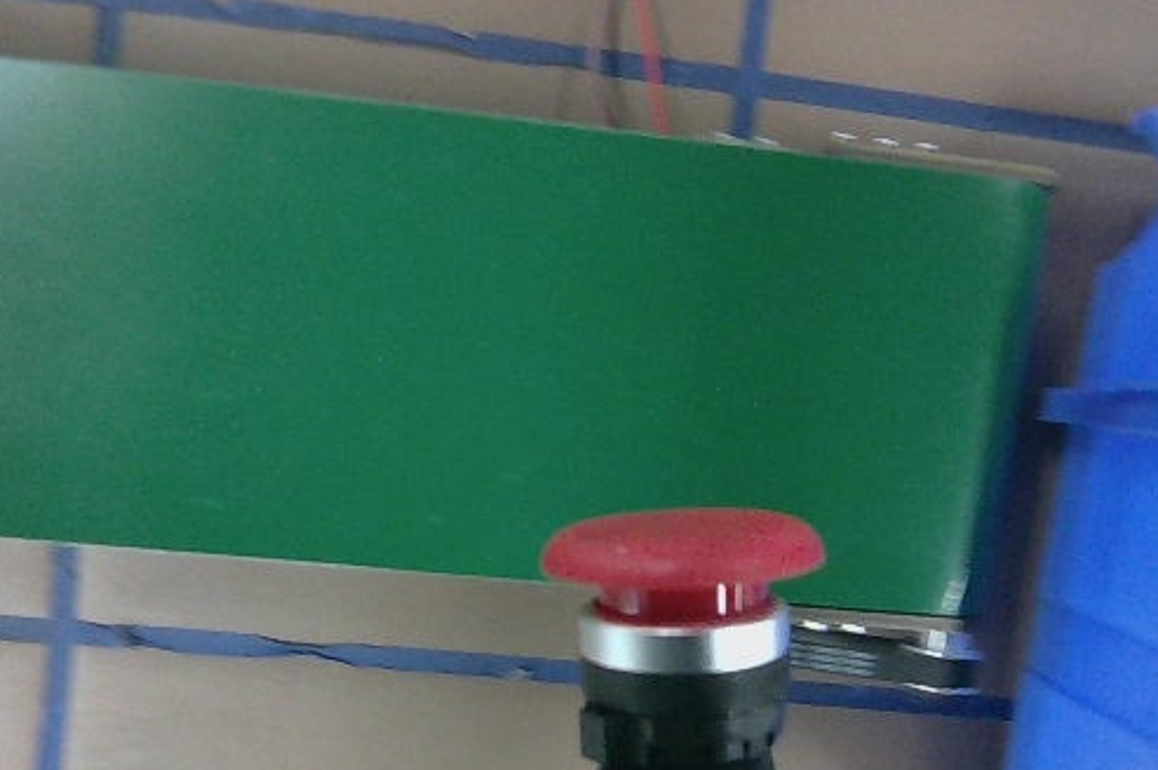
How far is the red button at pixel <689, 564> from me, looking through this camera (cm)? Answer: About 15.4 centimetres
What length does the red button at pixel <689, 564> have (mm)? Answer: About 41 millimetres
